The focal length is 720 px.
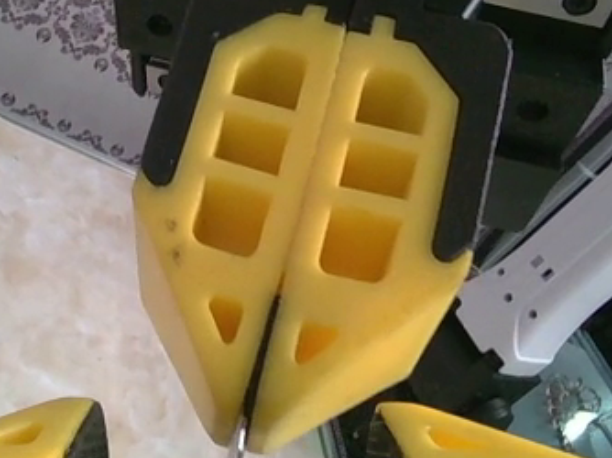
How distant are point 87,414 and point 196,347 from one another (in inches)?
0.84

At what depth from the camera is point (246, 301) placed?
0.103 m

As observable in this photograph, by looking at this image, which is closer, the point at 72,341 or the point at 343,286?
the point at 343,286

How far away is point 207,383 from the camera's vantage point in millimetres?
101

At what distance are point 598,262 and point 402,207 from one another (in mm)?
385

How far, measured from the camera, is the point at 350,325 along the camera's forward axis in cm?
10.3

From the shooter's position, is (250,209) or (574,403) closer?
(250,209)

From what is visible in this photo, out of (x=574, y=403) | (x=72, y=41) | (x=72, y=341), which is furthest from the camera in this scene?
(x=574, y=403)

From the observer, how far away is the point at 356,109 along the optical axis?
112 millimetres

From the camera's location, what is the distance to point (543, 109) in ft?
0.504

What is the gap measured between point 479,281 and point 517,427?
1.029 ft

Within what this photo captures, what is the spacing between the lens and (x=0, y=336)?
1.412ft

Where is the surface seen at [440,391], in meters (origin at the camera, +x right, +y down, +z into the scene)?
(0.089, 0.108, 0.506)

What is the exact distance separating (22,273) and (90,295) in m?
0.051

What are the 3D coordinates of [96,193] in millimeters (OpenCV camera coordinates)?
(-176, -30, 591)

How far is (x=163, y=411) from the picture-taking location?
0.474 metres

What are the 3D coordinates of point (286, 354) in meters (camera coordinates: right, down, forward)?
(-0.003, 0.017, 0.101)

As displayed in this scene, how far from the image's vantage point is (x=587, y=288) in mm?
462

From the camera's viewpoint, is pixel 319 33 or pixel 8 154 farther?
pixel 8 154

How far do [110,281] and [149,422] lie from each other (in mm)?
117

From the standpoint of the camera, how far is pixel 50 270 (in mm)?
495

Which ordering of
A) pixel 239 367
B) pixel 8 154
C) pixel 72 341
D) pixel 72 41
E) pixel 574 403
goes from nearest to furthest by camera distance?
pixel 239 367, pixel 72 341, pixel 8 154, pixel 72 41, pixel 574 403

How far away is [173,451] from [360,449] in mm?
157
